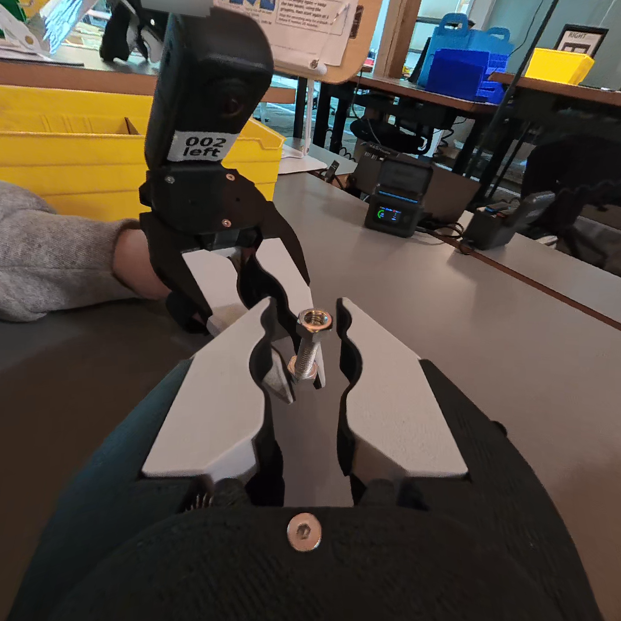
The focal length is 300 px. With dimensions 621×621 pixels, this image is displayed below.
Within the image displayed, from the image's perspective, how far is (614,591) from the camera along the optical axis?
0.504ft

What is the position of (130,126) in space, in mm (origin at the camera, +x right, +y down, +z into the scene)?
(-248, -251, 420)

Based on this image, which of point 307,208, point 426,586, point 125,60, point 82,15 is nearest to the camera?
point 426,586

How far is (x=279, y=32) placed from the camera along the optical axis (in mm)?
544

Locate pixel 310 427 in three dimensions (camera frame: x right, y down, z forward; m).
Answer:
(0.000, 0.082, 0.199)

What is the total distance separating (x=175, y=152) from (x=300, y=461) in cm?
20.2

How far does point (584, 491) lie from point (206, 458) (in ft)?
0.856

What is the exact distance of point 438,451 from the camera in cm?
6.6

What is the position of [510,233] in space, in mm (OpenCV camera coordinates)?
(308, -116, 468)

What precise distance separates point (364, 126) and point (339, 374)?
2627 millimetres

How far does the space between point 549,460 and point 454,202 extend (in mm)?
456

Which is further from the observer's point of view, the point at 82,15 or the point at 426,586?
the point at 82,15

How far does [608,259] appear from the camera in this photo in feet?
7.334

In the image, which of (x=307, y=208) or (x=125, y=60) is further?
(x=125, y=60)

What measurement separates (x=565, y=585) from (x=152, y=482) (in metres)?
0.075

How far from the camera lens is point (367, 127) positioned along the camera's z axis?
7.799ft

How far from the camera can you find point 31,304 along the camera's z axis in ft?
0.722

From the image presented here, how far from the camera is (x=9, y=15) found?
1.509 feet

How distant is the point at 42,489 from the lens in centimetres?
14.9

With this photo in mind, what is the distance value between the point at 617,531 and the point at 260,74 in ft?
1.069

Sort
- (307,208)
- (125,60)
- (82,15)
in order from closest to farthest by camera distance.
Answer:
1. (307,208)
2. (82,15)
3. (125,60)

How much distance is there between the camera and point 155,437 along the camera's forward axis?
0.069 m
